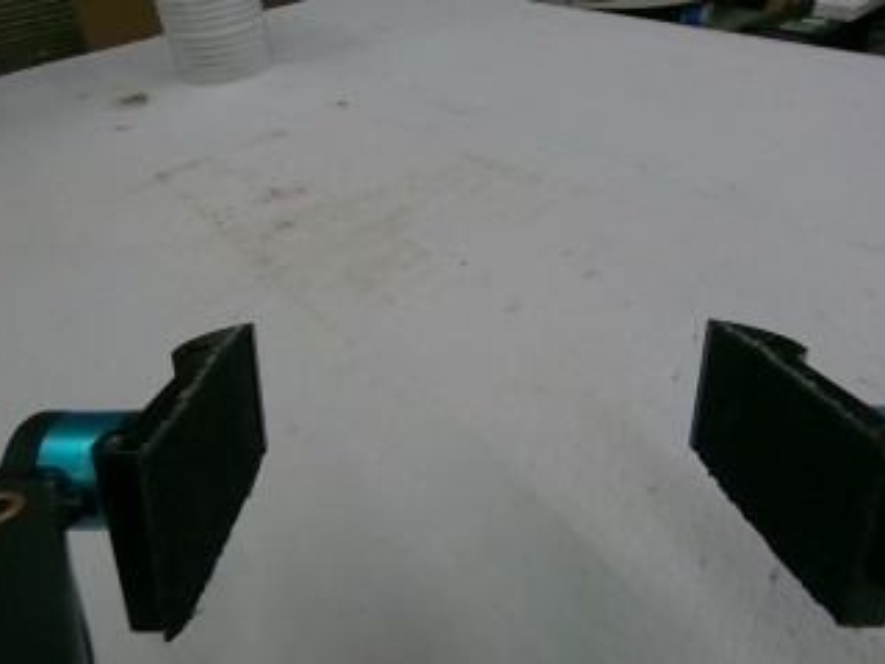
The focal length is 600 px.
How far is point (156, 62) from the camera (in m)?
0.469
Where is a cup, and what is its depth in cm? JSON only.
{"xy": [214, 34], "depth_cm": 39.9}
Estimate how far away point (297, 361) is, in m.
0.188
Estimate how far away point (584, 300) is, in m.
0.197
